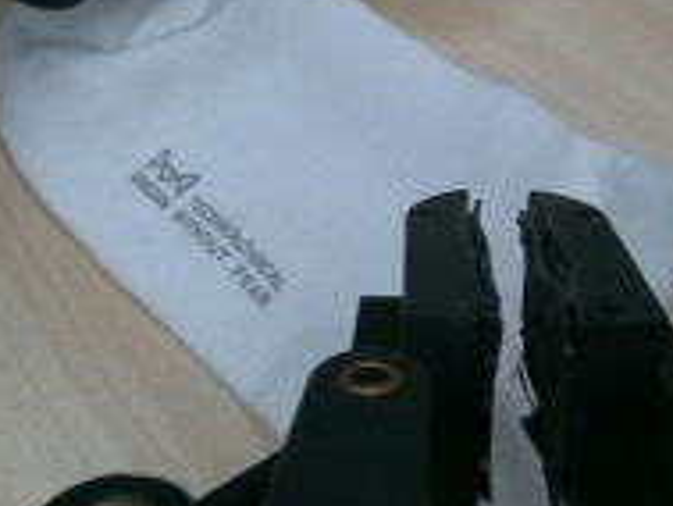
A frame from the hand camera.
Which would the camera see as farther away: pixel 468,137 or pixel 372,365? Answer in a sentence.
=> Of pixel 468,137 and pixel 372,365, the one with the larger depth is pixel 468,137.
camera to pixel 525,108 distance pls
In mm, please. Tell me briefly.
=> In camera coordinates, pixel 525,108 has a depth of 160 millimetres.
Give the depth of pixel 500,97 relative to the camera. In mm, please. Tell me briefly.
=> The photo places pixel 500,97 at a depth of 162 millimetres.
